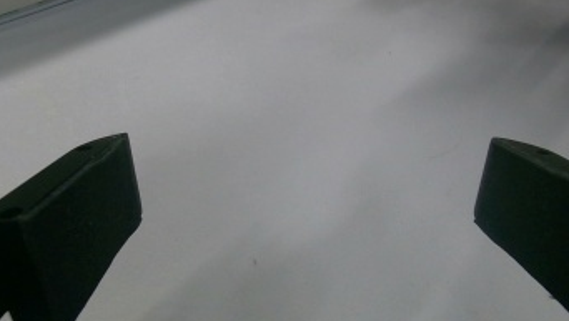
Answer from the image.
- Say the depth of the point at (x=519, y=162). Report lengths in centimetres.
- It's roughly 8 centimetres from the lens.
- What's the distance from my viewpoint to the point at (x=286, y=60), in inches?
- Approximately 8 inches.
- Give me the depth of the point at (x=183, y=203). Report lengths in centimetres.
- Somewhere near 15 centimetres.
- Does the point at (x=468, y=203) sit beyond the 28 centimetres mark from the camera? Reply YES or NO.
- NO.
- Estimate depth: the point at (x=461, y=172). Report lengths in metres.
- Looks like 0.17 metres.
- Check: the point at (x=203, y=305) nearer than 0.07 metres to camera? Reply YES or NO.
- NO.
